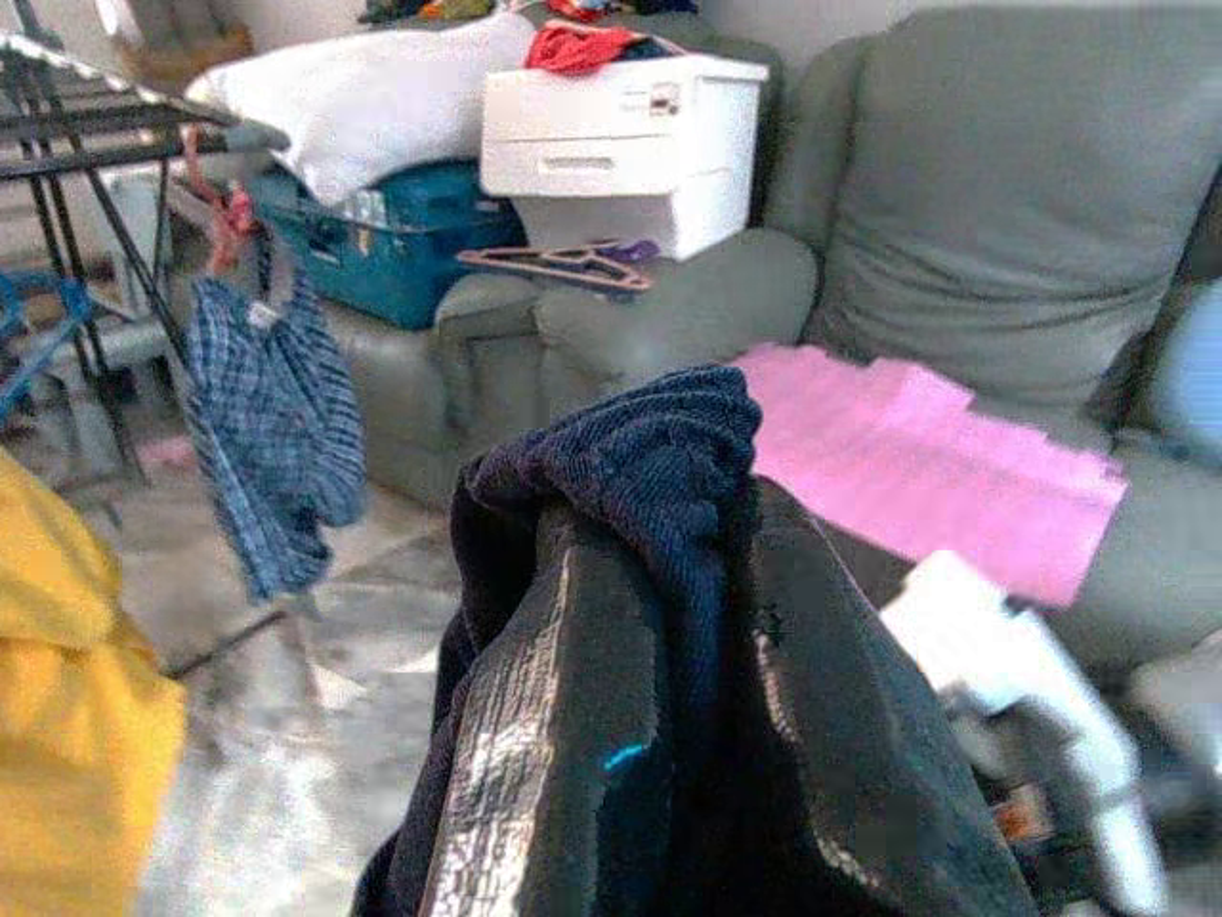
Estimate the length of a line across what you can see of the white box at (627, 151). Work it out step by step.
Real size ≈ 44.3 cm
Edge pixels: (484, 140), (753, 162)
Size in pixels = √((753 - 484)² + (162 - 140)²) = 270 px
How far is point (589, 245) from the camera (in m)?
1.233
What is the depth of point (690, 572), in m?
0.069
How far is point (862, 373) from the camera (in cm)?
110.7
